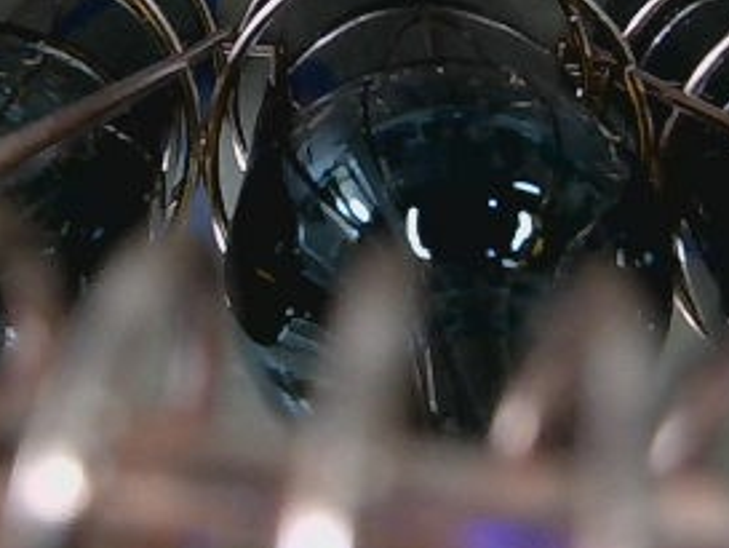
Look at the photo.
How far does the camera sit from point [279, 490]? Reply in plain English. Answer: Looks like 100 mm.
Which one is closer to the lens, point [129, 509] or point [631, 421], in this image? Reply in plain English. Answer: Point [129, 509], I think.
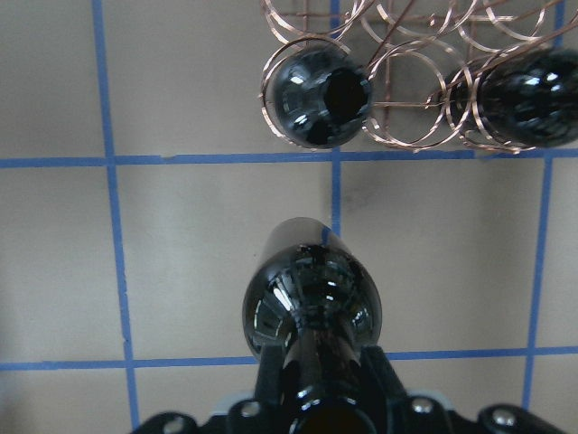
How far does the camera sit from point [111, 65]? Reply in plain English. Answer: Looks like 429 mm.
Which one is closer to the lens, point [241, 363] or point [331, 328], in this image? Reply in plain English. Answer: Point [331, 328], I think.
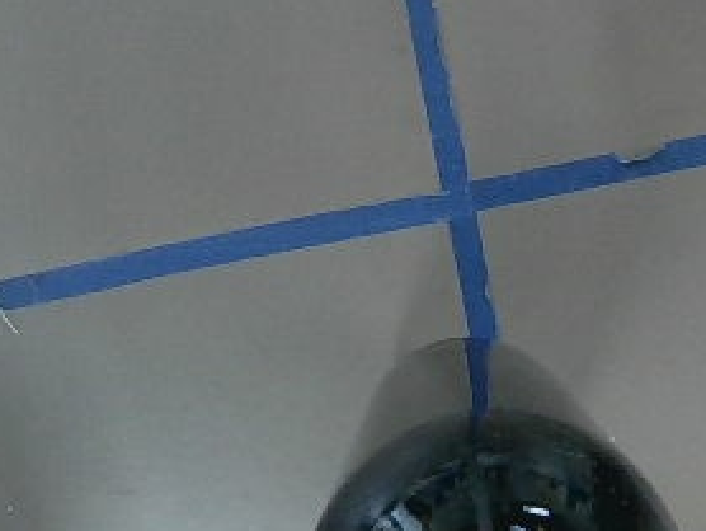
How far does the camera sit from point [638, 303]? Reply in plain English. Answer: Looks like 387 mm.
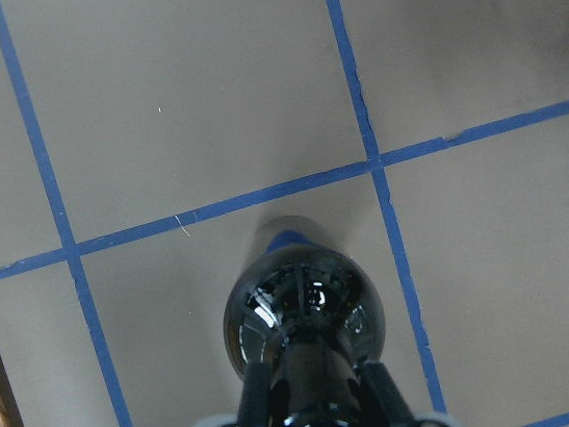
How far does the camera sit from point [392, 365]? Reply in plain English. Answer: Looks like 376 mm.
